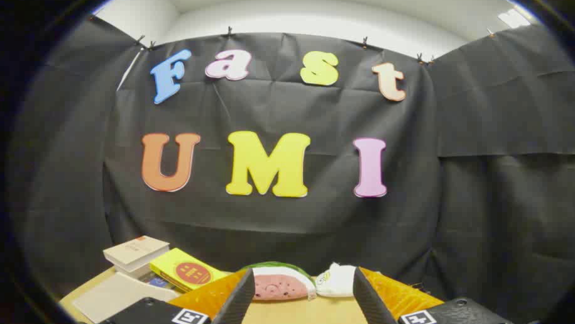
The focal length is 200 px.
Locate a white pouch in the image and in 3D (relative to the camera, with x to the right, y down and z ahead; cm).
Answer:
[338, 280], at (15.2, 43.0, 52.2)

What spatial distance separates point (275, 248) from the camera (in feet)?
2.718

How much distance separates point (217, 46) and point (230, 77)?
0.337 metres

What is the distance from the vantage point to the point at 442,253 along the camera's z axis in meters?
0.695

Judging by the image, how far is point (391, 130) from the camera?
0.923 meters

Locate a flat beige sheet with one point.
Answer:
(114, 296)

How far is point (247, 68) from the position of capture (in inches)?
37.97

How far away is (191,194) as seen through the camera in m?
0.851

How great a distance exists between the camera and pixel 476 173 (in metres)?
0.630

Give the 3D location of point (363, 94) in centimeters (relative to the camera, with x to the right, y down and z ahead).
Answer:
(38.7, -41.8, 96.5)

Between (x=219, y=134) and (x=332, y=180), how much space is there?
576 mm

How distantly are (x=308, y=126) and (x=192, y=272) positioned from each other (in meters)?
0.844

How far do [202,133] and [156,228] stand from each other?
0.583 meters

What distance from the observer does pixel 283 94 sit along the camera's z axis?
0.946 metres

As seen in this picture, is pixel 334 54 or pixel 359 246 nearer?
pixel 359 246

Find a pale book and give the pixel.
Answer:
(136,252)

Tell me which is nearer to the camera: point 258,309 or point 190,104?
point 258,309

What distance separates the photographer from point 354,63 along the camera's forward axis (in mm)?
1004

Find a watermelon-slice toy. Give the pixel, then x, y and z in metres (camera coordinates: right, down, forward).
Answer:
(281,283), at (-0.032, 0.423, 0.517)

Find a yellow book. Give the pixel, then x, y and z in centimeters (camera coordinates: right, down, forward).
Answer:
(187,270), at (-35.9, 40.5, 53.4)

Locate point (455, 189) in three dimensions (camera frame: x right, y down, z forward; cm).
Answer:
(83.4, 13.4, 74.9)
